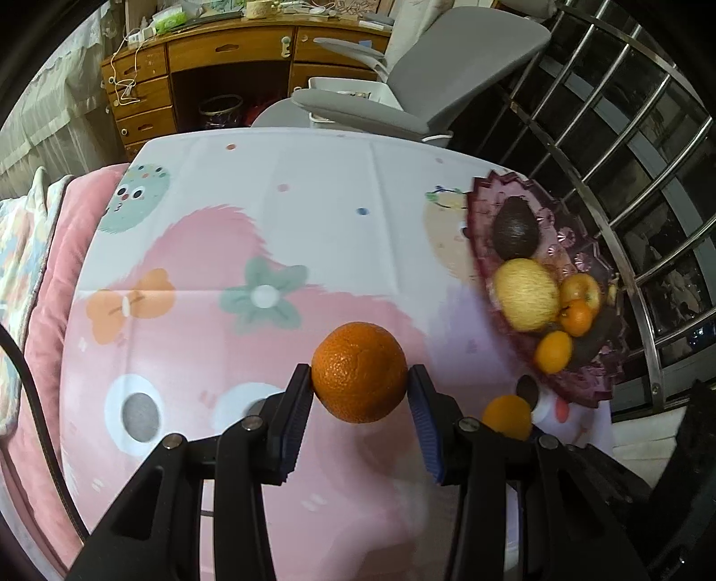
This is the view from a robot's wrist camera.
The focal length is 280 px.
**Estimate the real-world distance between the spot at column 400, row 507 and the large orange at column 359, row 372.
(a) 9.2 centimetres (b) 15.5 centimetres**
b

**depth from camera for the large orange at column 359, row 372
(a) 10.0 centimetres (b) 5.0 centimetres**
a

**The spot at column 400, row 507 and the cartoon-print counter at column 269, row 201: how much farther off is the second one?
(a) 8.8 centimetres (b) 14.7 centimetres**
a

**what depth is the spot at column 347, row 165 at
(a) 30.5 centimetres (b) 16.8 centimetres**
a

